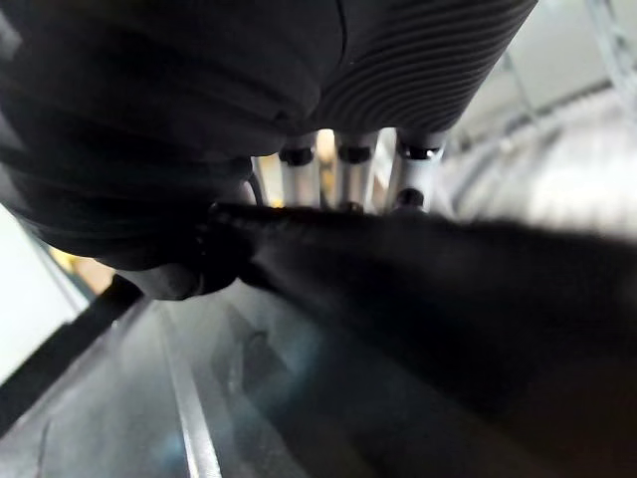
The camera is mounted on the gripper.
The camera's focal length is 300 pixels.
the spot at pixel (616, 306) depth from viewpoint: 6.9 cm.
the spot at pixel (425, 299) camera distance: 6.5 cm.
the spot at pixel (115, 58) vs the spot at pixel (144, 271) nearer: The spot at pixel (115, 58).
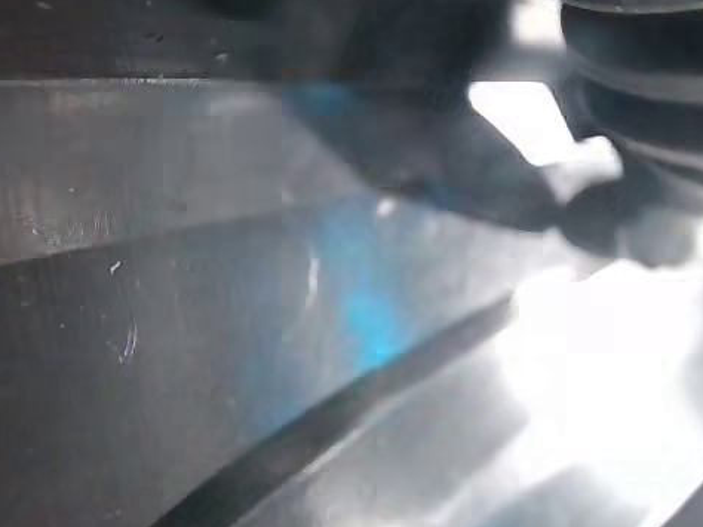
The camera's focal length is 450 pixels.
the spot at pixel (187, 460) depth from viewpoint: 10.0 cm.
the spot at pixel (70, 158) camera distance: 12.1 cm.
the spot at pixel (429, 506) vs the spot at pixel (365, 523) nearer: The spot at pixel (365, 523).
